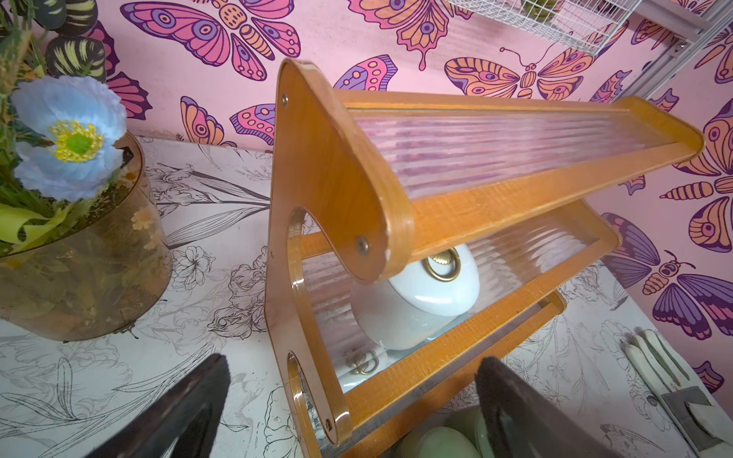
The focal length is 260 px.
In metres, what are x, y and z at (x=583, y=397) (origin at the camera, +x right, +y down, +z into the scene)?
(0.362, 0.255, 0.405)

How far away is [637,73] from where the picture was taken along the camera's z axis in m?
0.611

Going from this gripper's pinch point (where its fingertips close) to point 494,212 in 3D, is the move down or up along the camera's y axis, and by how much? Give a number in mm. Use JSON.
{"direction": "up", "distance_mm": 55}

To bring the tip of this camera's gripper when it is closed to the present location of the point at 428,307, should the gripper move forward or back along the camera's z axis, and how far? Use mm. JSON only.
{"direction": "forward", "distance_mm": 57}

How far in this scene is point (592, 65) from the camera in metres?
0.571

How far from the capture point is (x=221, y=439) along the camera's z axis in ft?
0.864

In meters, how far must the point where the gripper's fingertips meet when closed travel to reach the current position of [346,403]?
0.084

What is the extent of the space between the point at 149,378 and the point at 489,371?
34.2 centimetres

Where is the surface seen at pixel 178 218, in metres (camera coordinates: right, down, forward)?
(-0.267, -0.008, 0.392)

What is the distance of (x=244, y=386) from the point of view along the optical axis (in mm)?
294

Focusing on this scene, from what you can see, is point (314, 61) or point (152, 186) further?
point (314, 61)

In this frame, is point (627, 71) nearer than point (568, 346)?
No

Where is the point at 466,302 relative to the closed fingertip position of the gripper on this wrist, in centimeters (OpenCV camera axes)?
(6.9, -0.6, 6.3)

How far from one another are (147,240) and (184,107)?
0.299 metres

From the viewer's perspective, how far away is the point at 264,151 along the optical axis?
556 millimetres

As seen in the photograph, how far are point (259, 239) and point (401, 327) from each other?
0.302 meters

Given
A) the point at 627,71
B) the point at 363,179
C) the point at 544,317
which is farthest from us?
the point at 627,71

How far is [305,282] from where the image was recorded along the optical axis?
7.38 inches

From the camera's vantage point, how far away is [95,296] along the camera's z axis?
239 millimetres

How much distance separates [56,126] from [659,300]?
99.3 centimetres

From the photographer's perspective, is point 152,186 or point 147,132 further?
point 147,132

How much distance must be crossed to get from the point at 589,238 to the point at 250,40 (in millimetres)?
610

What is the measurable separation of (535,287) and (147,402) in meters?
0.435

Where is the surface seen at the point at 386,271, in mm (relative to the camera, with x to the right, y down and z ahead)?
(10, 14, 81)

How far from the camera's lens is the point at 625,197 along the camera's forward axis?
2.120ft

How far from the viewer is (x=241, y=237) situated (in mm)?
404

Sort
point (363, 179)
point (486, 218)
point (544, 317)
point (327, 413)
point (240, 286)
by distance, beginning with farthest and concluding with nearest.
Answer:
point (544, 317), point (240, 286), point (327, 413), point (486, 218), point (363, 179)
